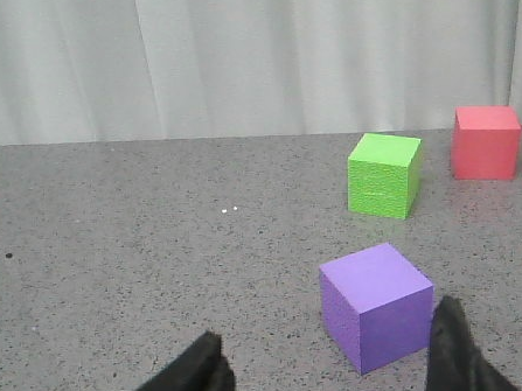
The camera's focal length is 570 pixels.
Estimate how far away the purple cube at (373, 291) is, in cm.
41.2
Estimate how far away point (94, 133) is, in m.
0.738
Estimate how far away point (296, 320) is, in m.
0.455
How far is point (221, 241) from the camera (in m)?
0.550
